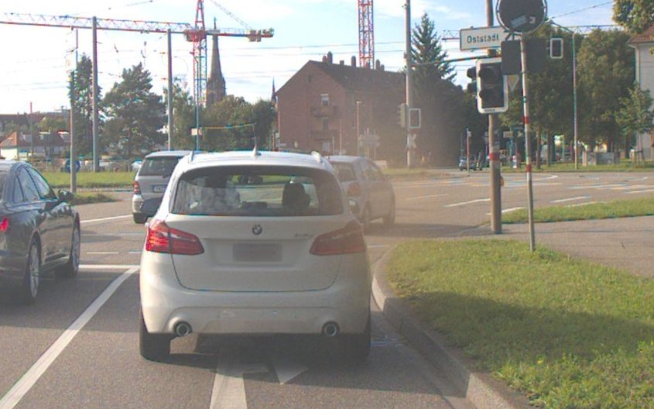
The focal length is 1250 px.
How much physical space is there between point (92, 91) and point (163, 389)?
205 feet

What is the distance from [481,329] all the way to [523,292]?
7.55 ft

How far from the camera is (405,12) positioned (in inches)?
2539

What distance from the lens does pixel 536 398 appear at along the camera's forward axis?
7390mm

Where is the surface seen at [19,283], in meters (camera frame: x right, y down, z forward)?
(-3.00, 0.74, 12.10)

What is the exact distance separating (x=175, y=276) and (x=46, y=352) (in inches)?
63.1

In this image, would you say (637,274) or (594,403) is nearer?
(594,403)

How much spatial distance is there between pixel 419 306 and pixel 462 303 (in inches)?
17.1

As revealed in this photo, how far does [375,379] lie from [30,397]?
2.37m

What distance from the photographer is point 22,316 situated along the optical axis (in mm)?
11963

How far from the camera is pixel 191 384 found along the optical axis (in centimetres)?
863

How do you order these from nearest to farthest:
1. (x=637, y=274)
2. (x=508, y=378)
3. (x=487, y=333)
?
(x=508, y=378)
(x=487, y=333)
(x=637, y=274)

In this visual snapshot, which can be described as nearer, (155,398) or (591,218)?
(155,398)

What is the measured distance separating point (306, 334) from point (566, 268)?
641 cm

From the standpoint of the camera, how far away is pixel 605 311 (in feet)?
34.9

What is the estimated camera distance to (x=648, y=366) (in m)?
7.97

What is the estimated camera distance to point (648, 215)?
26.8 m

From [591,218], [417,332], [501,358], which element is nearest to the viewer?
[501,358]

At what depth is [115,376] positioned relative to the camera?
8.86 metres

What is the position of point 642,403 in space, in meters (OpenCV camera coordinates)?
(1.69, 1.02, 6.90)

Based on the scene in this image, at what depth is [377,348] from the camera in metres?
9.58

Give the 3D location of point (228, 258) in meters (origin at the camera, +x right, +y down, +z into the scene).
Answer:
(-0.70, 0.36, 8.91)
